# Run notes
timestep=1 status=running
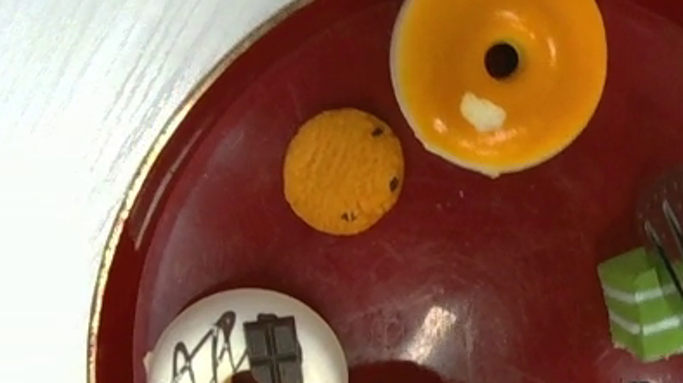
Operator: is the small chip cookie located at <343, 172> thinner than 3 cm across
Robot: no
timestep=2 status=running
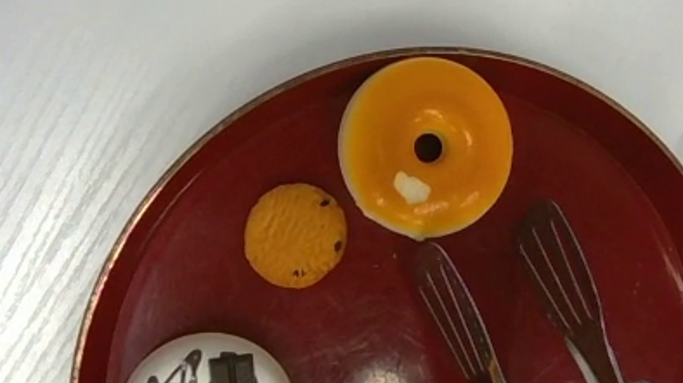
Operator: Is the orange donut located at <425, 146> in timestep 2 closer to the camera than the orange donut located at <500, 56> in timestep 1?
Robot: no
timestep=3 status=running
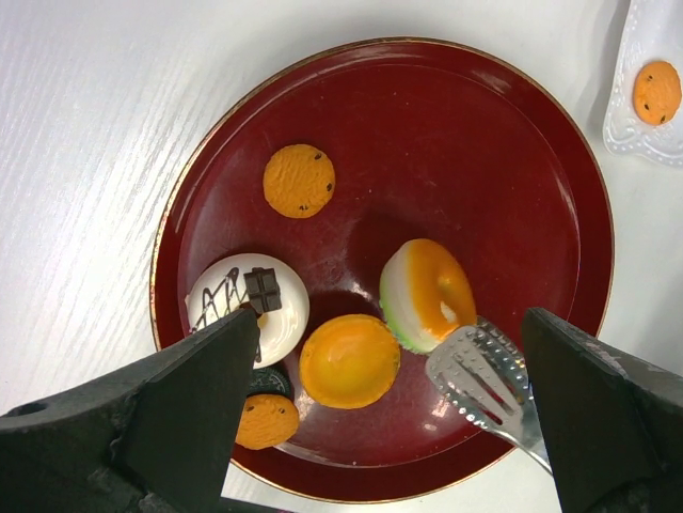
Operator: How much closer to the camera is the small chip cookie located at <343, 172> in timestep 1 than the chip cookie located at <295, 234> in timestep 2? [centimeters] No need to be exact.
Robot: 5
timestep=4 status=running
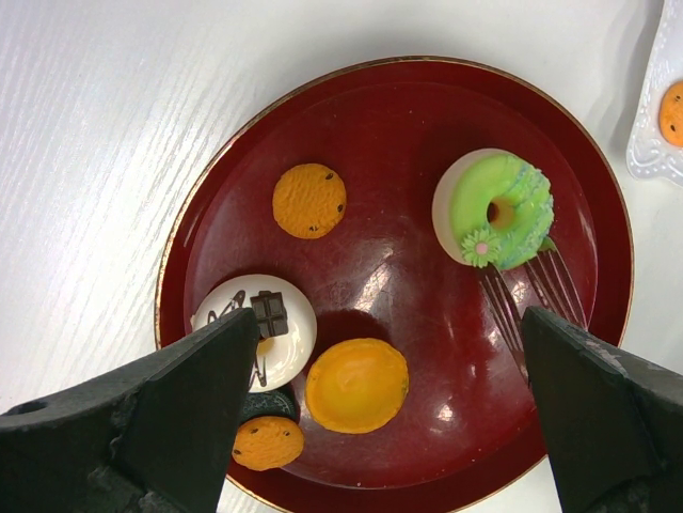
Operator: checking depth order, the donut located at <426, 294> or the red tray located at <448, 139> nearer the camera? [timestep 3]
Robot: donut
